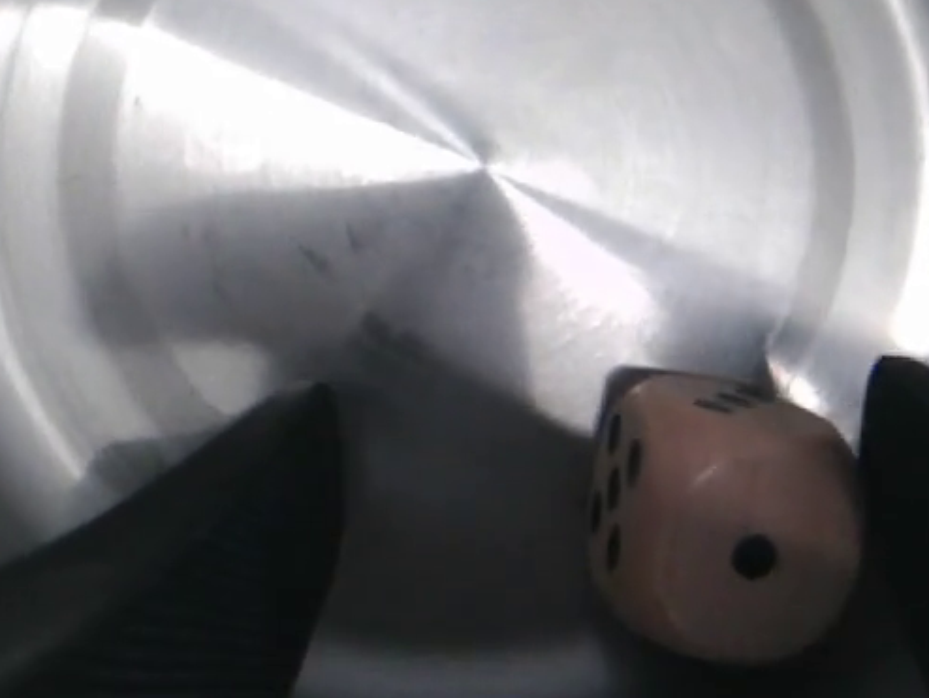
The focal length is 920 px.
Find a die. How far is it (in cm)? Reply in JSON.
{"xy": [723, 507], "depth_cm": 10.0}
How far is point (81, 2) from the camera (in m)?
0.13
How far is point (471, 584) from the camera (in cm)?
13.8
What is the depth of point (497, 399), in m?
0.14
